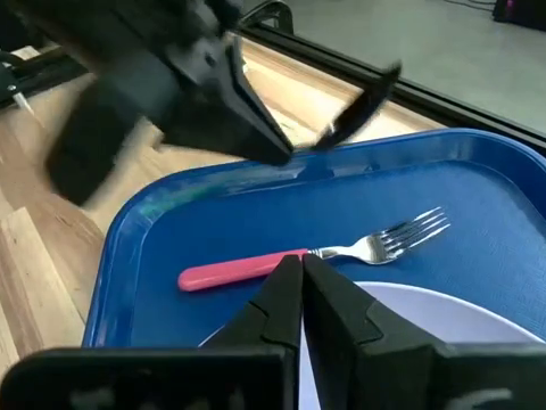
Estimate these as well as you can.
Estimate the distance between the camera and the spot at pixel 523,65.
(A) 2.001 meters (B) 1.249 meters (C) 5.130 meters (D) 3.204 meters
A
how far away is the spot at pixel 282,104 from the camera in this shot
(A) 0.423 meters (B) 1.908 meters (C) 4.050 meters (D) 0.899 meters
A
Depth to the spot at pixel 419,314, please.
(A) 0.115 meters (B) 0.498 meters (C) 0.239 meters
C
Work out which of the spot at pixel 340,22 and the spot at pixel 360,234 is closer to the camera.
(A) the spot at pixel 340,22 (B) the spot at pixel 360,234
B
